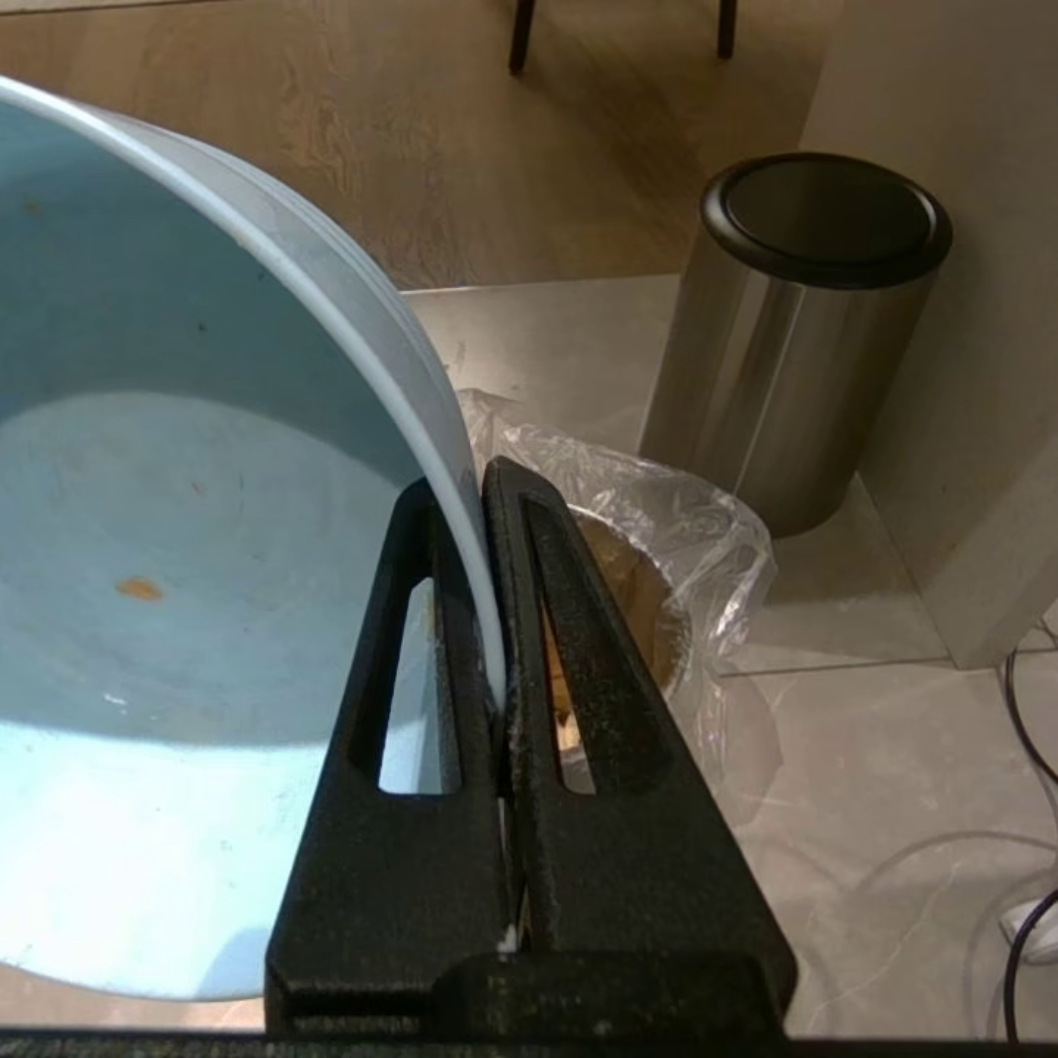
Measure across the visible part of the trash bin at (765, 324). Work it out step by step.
Actual size ≈ 19.7 cm
Endpoints: (681, 288), (890, 377)
Size in pixels = √((890 − 681)² + (377 − 288)²) = 227 px
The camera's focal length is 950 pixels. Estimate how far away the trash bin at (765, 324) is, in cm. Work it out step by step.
Distance from the camera = focal length × actual size / size in pixels = 950 × 19.7 / 227 = 82.4 cm
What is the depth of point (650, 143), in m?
1.506
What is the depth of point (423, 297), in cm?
123.7
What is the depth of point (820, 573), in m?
0.927
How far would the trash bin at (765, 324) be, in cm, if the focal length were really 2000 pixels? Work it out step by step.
Distance from the camera = focal length × actual size / size in pixels = 2000 × 19.7 / 227 = 173.6 cm
